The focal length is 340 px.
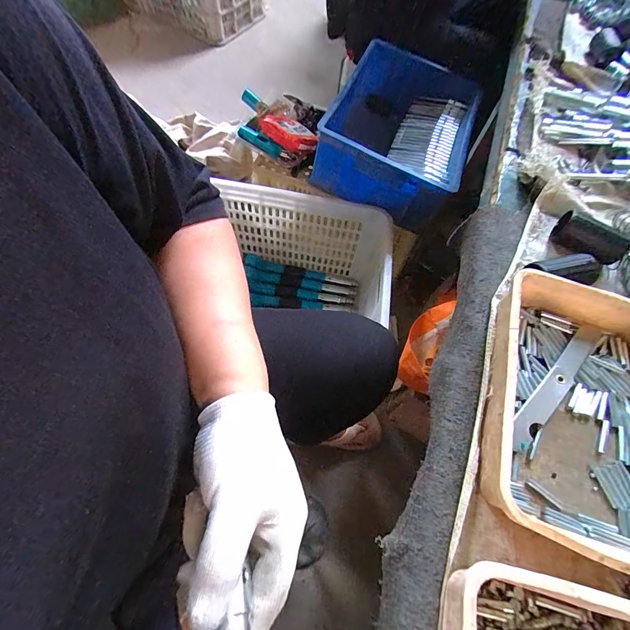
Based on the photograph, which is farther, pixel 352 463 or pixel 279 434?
pixel 352 463

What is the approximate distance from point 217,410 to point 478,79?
0.950 m

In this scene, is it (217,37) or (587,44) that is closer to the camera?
(587,44)

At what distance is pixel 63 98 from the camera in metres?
0.166

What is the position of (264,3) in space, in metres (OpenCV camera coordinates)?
(-0.273, -1.673, 1.828)

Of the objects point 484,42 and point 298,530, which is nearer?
point 298,530

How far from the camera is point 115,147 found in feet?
0.645

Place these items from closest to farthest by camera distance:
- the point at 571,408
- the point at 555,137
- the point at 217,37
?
the point at 571,408
the point at 555,137
the point at 217,37

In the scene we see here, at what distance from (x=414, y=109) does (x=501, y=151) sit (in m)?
0.547

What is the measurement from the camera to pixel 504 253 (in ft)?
1.184

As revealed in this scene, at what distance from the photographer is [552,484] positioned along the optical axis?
25.8cm

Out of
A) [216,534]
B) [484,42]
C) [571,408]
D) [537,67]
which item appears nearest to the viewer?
[216,534]

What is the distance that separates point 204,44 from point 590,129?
6.406ft

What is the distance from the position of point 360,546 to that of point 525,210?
709 millimetres

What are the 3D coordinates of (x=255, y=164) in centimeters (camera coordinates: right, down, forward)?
(-15.5, -39.1, 88.5)

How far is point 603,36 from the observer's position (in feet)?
1.834

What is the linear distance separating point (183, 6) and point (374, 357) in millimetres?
2023

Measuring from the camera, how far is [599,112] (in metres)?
0.449

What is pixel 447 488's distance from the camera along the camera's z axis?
0.251m

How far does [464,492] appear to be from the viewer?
24.6 centimetres

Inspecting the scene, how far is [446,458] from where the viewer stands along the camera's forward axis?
0.857 ft

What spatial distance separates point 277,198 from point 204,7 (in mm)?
1448

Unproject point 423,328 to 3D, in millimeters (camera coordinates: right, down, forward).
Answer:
(206, 25, 643)
